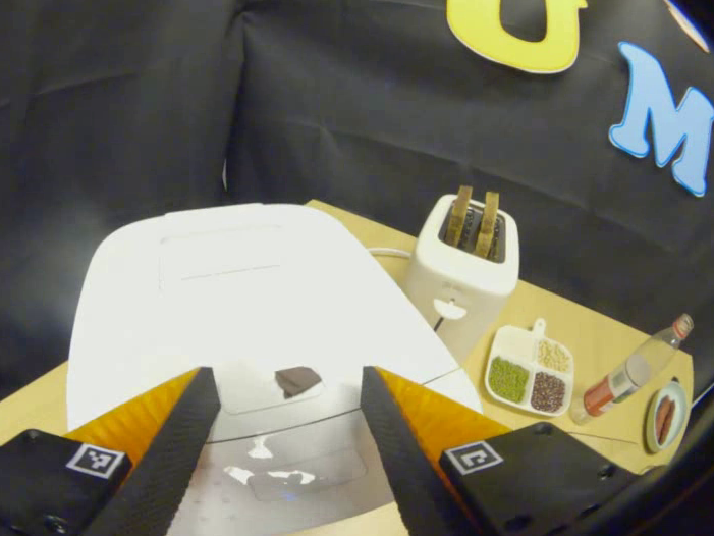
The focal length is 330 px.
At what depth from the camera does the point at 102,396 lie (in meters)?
0.128

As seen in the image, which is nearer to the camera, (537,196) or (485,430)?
(485,430)

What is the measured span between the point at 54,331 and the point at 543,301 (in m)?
1.238

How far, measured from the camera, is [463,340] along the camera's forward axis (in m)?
0.439

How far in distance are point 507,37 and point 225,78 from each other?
723 mm

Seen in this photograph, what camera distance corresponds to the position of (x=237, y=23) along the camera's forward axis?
59.2 cm

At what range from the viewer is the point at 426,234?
0.419m

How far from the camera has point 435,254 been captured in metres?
0.391

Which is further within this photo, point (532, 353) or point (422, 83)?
point (422, 83)

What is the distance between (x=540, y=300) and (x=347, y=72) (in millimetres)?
709

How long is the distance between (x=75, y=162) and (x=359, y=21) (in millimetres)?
747

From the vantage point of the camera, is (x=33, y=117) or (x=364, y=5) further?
(x=364, y=5)

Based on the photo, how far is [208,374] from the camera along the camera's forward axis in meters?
0.145

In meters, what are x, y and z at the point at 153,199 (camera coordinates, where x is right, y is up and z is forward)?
(-0.534, 0.202, 0.719)

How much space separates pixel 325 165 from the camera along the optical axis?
780 mm

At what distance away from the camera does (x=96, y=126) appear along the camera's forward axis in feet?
1.558

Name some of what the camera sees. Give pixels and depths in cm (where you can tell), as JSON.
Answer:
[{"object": "dark button", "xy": [297, 380]}, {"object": "white rice cooker", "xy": [246, 293]}, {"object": "toaster", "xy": [462, 273], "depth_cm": 37.3}, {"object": "bottle", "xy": [628, 370]}]

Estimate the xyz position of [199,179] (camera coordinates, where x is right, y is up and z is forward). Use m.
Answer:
(-0.443, 0.283, 0.812)
